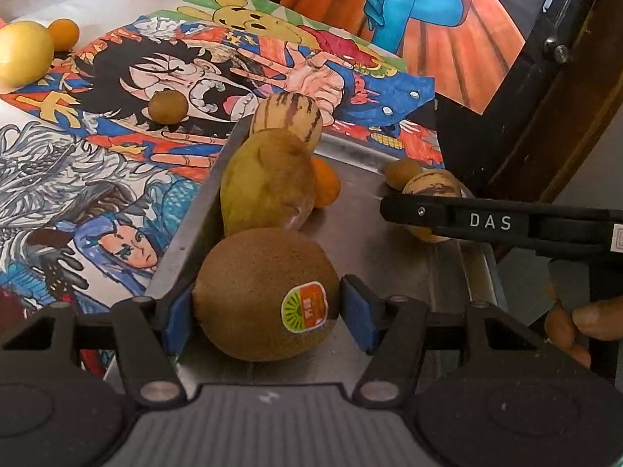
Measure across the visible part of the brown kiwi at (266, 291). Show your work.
Real size ≈ 4.8 cm
Edges: (266, 228), (266, 360)
Size in pixels = 360 − 228 = 132 px
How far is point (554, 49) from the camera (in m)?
0.664
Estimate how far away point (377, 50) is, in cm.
59.0
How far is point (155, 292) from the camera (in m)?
0.148
